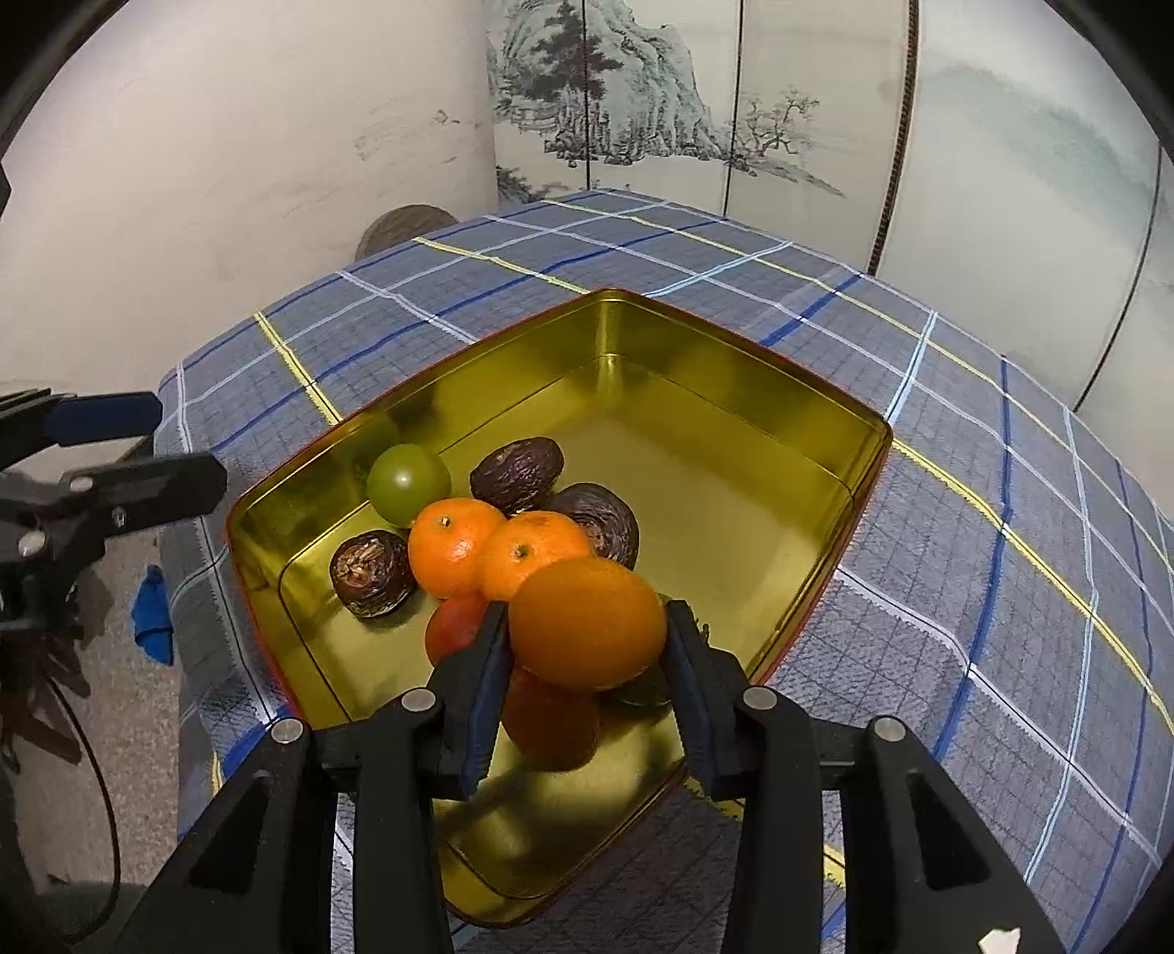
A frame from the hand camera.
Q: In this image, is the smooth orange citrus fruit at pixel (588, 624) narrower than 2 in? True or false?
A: True.
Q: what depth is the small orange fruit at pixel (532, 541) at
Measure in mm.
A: 134 mm.
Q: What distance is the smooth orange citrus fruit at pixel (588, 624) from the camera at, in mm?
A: 97 mm.
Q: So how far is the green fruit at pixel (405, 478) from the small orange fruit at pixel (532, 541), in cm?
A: 7.0 cm.
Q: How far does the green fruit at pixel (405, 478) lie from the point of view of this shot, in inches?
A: 6.7 in.
